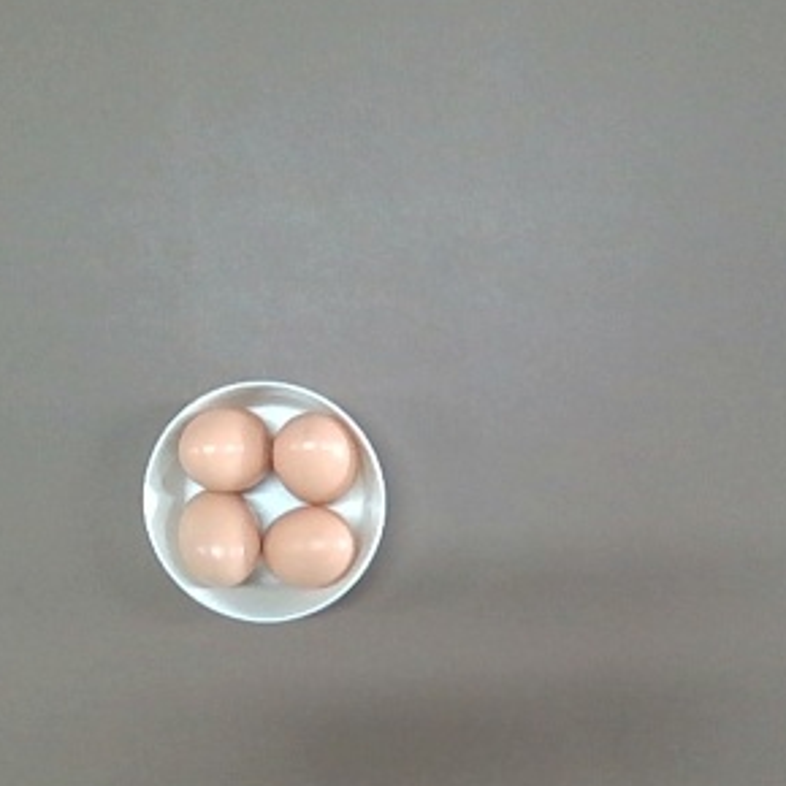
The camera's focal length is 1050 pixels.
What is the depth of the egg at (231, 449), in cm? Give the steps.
True span: about 4.3 cm
Opposite edges: (180, 449), (269, 449)
Span in the image = 269 - 180 = 89 px
Distance from the camera = focal length * true span / span in the image = 1050 * 4.3 / 89 = 50.7 cm
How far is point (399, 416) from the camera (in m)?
0.556
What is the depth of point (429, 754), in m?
0.582
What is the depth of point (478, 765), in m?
0.583
